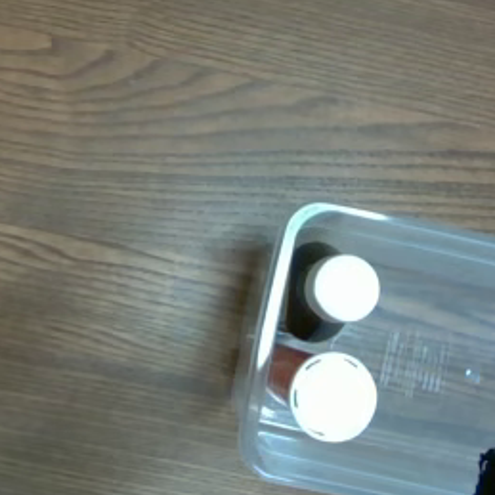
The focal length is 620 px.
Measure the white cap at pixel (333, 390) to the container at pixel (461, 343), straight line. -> 19.5 cm
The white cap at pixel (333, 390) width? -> 3.4 cm
